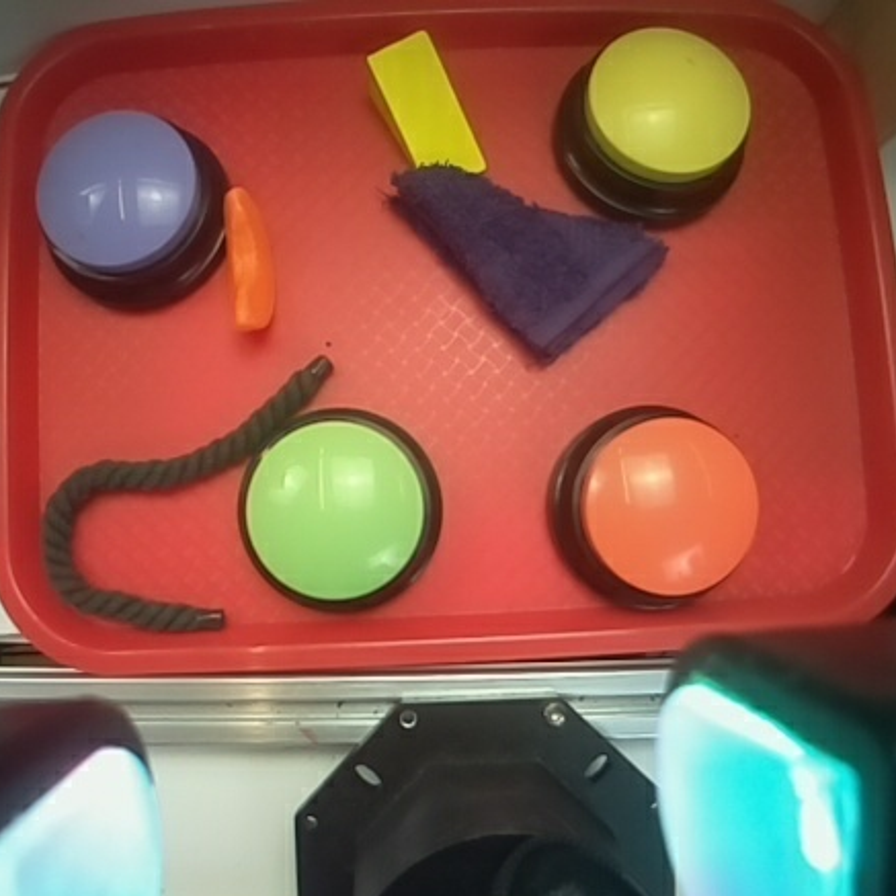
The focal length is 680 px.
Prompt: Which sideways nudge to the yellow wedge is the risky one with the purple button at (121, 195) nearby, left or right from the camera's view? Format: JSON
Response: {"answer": "left"}

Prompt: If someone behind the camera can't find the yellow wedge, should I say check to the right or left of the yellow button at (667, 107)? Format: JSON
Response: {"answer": "left"}

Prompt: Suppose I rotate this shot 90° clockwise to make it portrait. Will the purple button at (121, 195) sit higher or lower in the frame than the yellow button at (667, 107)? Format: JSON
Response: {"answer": "higher"}

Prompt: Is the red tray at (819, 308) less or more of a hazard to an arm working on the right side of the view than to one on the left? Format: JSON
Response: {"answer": "more"}

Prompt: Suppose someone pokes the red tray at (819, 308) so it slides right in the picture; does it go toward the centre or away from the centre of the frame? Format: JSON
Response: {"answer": "away from the centre"}

